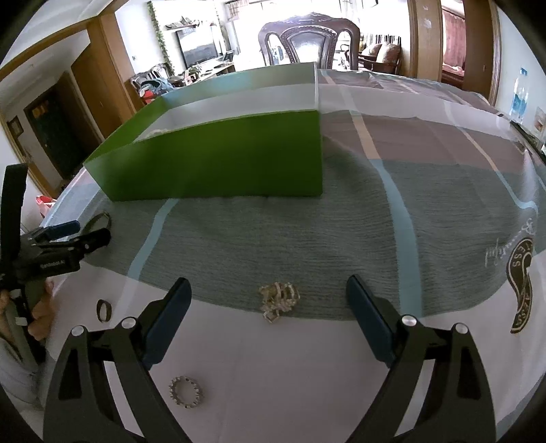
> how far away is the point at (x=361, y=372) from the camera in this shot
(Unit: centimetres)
About 8.2 cm
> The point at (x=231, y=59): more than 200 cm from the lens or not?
Yes
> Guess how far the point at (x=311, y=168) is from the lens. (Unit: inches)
About 5.6 in
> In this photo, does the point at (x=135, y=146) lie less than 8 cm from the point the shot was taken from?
No
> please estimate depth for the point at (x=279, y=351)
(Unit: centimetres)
About 10.0 cm
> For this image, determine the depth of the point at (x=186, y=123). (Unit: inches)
About 12.6 in
